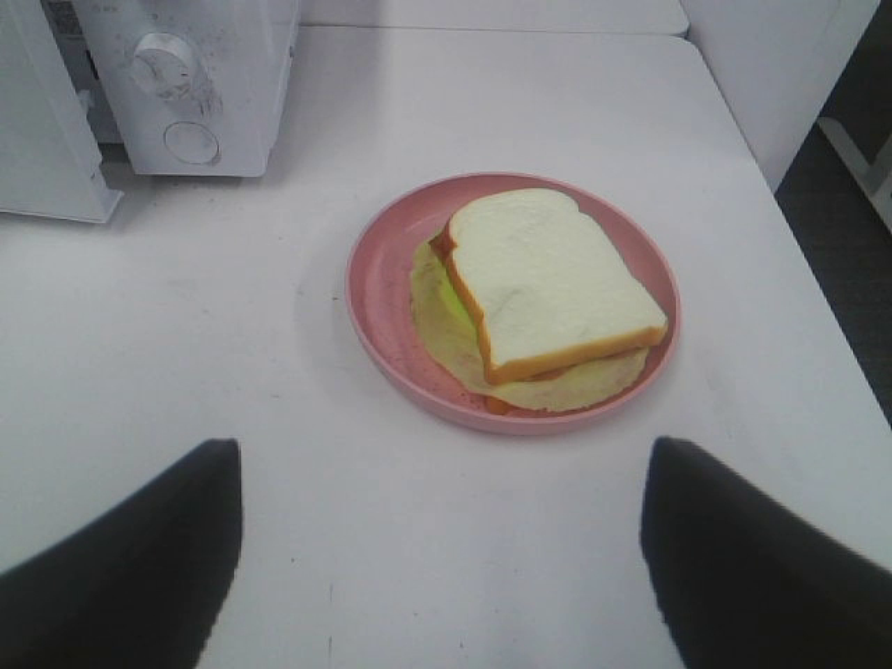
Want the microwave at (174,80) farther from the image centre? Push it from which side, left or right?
right
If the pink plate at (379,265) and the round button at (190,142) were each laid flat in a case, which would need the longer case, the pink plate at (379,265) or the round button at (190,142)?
the pink plate
